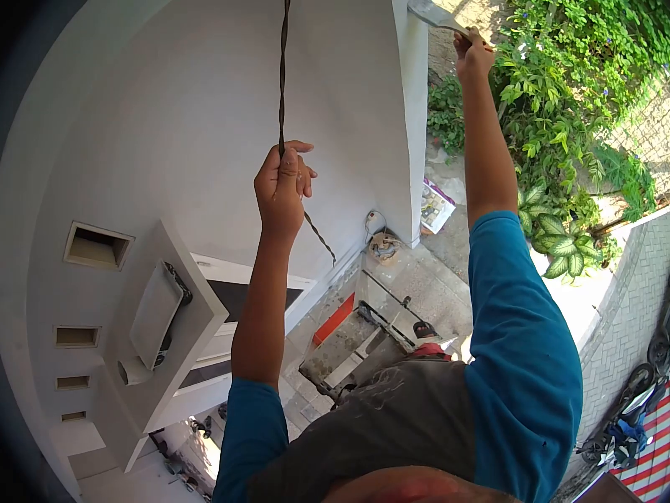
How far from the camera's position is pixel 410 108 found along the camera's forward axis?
25.98 inches

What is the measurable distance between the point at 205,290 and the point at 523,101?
2381 millimetres

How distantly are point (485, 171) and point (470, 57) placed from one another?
237 mm

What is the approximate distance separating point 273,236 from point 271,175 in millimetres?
76

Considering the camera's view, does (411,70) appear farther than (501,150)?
Yes

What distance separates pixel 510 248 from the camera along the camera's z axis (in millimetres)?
265

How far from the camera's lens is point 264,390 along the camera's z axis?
0.36 meters

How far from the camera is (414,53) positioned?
0.46 meters

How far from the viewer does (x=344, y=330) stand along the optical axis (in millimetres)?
711

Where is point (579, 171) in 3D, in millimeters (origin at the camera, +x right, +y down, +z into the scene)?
(2466, -818, 1621)

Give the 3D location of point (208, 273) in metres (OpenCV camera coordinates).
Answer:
(-0.540, 0.094, 1.003)

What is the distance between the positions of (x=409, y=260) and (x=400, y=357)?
6.401ft

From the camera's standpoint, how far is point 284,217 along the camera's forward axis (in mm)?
306

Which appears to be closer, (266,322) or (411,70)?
(266,322)

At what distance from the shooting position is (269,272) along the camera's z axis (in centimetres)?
34.2

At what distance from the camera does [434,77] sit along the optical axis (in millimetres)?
2258

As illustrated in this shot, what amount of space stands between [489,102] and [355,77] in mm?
496

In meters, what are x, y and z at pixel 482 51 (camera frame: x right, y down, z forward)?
(0.271, -0.383, 0.318)

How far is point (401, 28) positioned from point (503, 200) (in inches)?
15.83

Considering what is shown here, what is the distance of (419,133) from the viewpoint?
81.9cm
